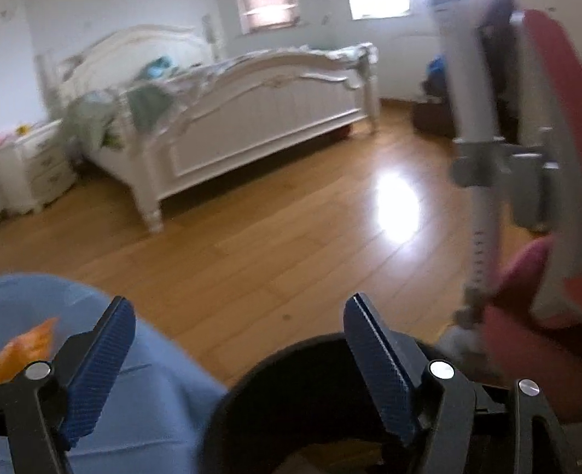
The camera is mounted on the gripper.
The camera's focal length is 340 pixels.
### whether the black trash bin located at <228, 423> is farther from the viewer than the point at <159, 427>
True or false?
True

### whether the white bed located at <233, 110> is farther from the viewer than the wooden floor located at <277, 237>
True or false?
True

### whether the point at <256, 35> is farther from the viewer than the point at <228, 207>
True or false?
True

### whether the point at <146, 223> is farther from the viewer than the point at <10, 111>
True or false?
False

### whether the point at <429, 303> is farther from the viewer than the point at <146, 74>
True or false?
False

### how far is the black trash bin located at <228, 423> from the point at <146, 223> in real life
Use m. Reply in plain English.
I'd say 1.50 m.

